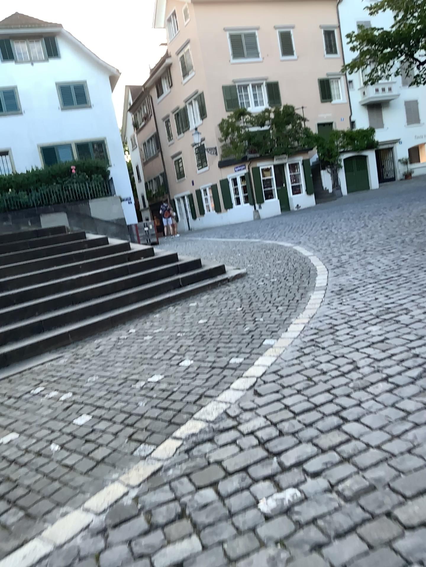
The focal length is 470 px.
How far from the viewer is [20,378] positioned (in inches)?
165

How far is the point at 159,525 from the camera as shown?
2.00 metres

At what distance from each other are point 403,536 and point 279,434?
92 cm

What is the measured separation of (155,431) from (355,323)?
210cm

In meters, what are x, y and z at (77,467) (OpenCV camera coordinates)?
(-0.73, 1.03, 2.56)

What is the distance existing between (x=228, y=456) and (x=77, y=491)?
2.52 ft

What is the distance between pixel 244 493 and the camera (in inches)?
81.9

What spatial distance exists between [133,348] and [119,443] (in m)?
1.92

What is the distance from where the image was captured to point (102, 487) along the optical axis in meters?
2.35

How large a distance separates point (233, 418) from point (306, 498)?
895 mm

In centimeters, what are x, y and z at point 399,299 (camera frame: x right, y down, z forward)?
(179, 21, 452)

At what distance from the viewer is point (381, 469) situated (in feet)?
6.66

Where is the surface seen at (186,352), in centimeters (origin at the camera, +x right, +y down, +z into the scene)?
(-23, 67, 424)

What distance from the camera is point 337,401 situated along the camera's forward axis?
2.75 meters

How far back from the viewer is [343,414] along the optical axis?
2.58 metres

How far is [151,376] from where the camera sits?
3.74 metres

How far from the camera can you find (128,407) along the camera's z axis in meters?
3.20
